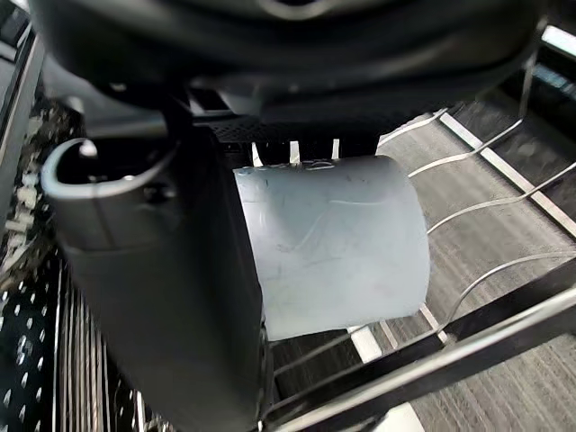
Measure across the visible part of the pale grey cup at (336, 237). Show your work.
Real span ≈ 5.7 cm
Edges: (323, 161), (352, 326)
Span in the image = √((352 − 323)² + (326 − 161)²) = 168 px
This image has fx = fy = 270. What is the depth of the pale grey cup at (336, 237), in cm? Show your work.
Depth = focal length × real span ÷ span in the image = 270 × 5.7 ÷ 168 = 9.2 cm
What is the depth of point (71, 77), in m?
0.045
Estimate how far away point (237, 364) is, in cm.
6.5
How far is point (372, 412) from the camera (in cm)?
14.4
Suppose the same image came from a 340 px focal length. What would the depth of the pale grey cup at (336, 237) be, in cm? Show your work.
Depth = focal length × real span ÷ span in the image = 340 × 5.7 ÷ 168 = 11.5 cm
